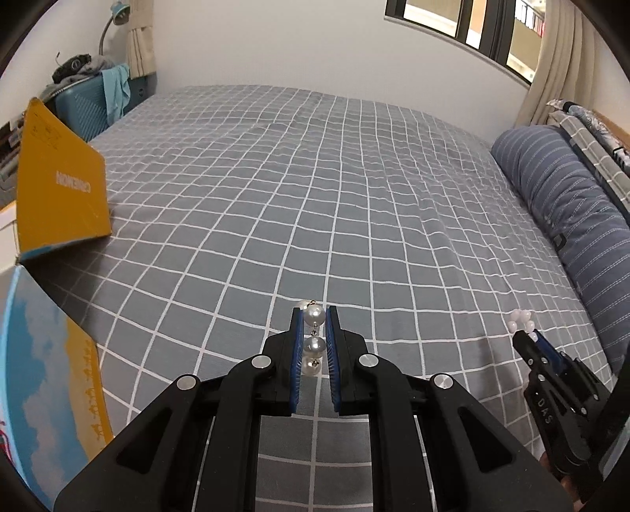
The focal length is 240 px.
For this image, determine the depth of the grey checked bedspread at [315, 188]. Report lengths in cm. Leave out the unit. 39.1
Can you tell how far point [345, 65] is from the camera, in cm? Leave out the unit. 68.9
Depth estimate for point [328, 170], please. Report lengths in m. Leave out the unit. 0.440
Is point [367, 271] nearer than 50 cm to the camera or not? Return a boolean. true
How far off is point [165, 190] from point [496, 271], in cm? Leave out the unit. 56.3
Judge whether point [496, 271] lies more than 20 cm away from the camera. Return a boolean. true
